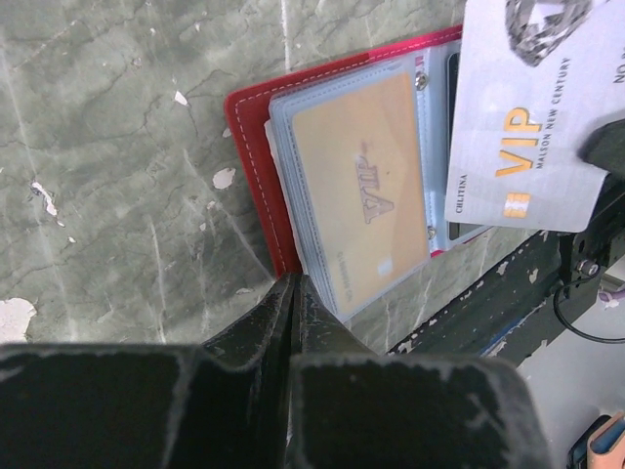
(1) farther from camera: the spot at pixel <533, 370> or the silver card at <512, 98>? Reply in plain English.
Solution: My answer is the spot at pixel <533, 370>.
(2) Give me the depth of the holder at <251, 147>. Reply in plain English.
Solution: Estimated at 12.4 cm.
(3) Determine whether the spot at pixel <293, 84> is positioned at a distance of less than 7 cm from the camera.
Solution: No.
